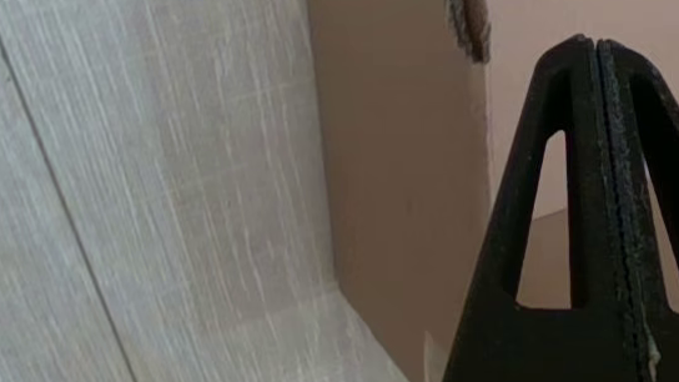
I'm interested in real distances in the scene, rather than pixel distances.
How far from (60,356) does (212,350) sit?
0.170ft

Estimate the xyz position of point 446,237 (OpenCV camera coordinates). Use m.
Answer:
(0.029, 0.013, 0.224)

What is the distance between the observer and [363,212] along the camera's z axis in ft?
0.936

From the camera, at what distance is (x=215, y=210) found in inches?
12.19

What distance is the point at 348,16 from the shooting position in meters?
0.249

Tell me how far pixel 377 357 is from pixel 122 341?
0.103 metres

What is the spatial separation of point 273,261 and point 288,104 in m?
0.064

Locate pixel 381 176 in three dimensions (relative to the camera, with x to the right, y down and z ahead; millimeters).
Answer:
(13, -5, 259)

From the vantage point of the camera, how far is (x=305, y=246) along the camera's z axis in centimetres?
32.8

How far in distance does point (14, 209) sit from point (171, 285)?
5.9cm

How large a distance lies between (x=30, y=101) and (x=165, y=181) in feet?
0.163

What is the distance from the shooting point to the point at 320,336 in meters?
0.349

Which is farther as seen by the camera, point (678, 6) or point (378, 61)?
point (678, 6)

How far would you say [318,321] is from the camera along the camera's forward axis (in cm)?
34.6

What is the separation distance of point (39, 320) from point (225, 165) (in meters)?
0.078

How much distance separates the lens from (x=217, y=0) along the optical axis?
276 millimetres

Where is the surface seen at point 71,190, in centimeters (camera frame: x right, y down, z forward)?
(-8.4, -0.1, 28.9)

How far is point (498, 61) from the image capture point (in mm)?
293

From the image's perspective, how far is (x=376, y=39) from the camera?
0.759 feet
